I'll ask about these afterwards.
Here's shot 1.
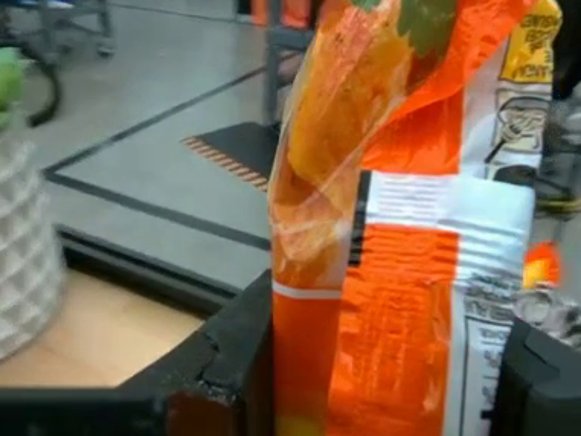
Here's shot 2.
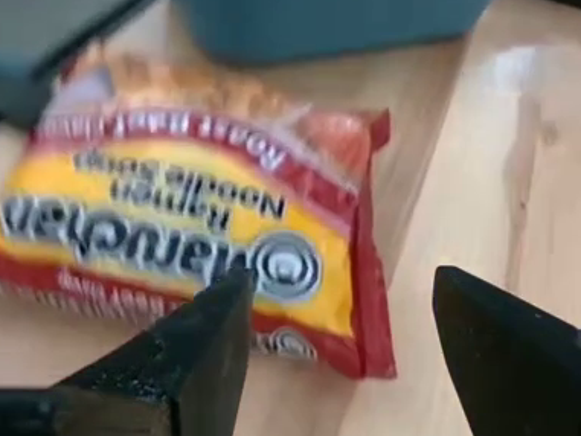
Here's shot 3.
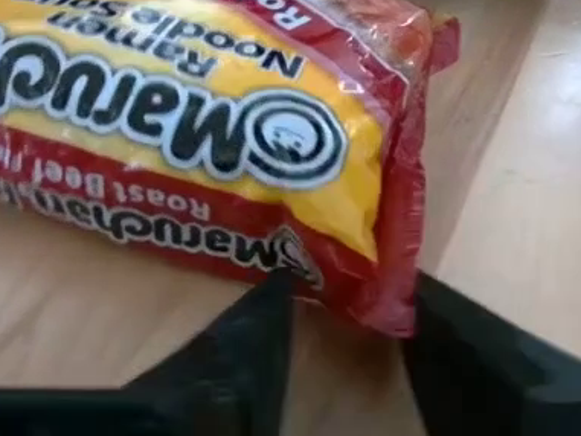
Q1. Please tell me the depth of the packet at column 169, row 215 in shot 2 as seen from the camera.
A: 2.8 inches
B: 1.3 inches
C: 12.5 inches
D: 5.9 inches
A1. D: 5.9 inches

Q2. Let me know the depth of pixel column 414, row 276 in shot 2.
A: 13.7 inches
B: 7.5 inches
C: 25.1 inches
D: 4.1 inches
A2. B: 7.5 inches

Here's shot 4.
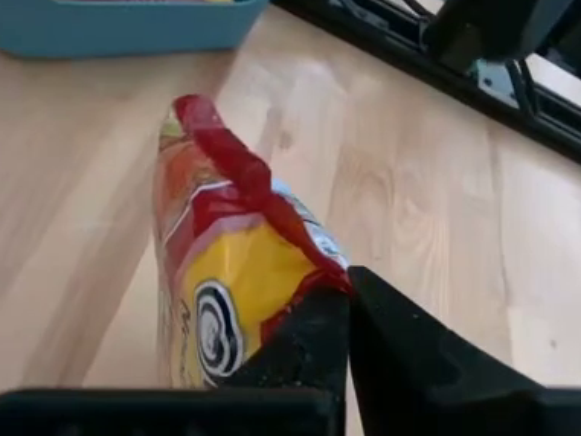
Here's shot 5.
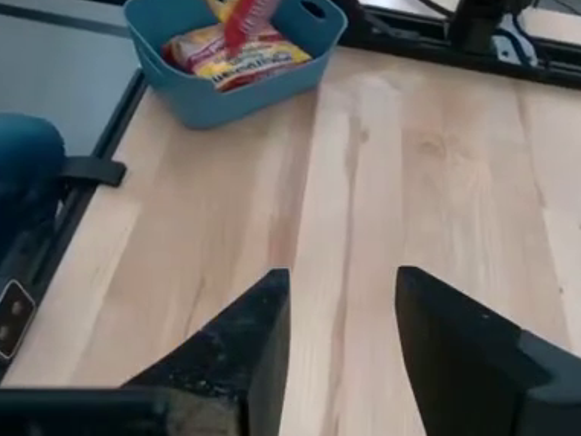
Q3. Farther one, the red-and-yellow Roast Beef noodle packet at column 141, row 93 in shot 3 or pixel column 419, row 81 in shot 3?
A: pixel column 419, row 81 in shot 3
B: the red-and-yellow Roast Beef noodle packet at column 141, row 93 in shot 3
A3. A: pixel column 419, row 81 in shot 3

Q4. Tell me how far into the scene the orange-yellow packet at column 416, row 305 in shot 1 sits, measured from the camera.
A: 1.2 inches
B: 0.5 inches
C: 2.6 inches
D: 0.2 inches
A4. C: 2.6 inches

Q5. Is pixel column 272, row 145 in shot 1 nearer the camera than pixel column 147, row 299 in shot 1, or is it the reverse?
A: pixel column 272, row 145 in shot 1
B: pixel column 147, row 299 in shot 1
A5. B: pixel column 147, row 299 in shot 1

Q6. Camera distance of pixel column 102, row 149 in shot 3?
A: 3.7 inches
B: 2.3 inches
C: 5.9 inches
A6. A: 3.7 inches

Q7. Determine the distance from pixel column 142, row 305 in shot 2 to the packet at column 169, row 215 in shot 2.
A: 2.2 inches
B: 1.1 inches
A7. B: 1.1 inches

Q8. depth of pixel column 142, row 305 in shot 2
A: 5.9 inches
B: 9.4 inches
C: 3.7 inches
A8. A: 5.9 inches

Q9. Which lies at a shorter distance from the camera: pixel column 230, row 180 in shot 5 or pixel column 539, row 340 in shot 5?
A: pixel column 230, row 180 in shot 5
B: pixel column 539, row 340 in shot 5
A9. B: pixel column 539, row 340 in shot 5

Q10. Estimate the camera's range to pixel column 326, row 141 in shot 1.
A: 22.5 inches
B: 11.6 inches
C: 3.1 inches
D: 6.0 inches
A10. C: 3.1 inches

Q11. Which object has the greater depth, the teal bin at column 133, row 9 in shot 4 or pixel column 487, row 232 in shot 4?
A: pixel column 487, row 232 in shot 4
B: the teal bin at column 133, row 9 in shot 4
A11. A: pixel column 487, row 232 in shot 4

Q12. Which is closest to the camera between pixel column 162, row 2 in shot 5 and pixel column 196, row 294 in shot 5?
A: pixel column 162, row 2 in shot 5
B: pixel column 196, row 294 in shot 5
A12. B: pixel column 196, row 294 in shot 5

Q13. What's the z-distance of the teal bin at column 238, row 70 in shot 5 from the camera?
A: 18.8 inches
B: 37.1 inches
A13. A: 18.8 inches

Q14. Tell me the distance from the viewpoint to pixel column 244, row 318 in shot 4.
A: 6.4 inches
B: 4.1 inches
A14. B: 4.1 inches

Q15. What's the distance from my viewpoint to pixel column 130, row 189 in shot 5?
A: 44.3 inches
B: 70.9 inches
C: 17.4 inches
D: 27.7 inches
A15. C: 17.4 inches

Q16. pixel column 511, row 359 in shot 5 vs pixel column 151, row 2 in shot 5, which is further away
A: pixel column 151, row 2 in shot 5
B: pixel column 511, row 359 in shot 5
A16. A: pixel column 151, row 2 in shot 5

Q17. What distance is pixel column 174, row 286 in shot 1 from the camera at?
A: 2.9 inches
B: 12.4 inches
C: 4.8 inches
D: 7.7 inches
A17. B: 12.4 inches

